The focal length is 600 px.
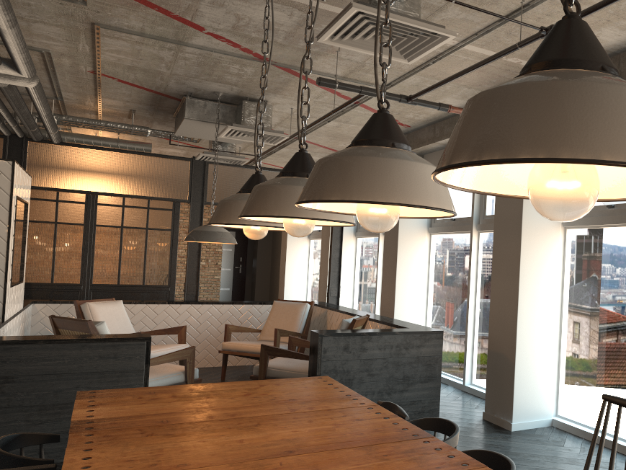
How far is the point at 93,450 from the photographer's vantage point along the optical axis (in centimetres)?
222

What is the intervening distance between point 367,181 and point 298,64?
4457 millimetres

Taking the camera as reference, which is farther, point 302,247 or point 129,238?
point 302,247

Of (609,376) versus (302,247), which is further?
(302,247)

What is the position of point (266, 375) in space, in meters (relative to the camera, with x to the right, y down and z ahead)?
(-0.39, 1.29, 5.84)

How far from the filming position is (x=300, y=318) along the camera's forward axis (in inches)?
303

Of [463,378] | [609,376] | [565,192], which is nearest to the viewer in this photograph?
[565,192]

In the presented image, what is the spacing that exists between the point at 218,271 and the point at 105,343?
30.2 ft

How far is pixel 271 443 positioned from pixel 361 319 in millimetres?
3712

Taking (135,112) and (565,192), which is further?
(135,112)

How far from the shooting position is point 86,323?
17.0 feet

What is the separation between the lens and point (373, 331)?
5296 millimetres

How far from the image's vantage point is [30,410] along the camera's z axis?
4616 millimetres

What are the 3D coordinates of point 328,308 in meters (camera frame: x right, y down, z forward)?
(0.20, 0.95, 7.99)

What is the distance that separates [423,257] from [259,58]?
3.47 m

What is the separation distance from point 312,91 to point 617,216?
327 cm

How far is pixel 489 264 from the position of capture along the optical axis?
255 inches

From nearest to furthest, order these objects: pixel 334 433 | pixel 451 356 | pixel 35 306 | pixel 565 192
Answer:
pixel 565 192 → pixel 334 433 → pixel 451 356 → pixel 35 306

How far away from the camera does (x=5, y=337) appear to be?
15.5 ft

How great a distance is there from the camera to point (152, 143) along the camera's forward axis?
34.5 ft

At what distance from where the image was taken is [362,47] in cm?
371

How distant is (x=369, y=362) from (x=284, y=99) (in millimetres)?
3041

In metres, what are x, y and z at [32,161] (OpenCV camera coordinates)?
(-3.21, -0.87, 8.62)
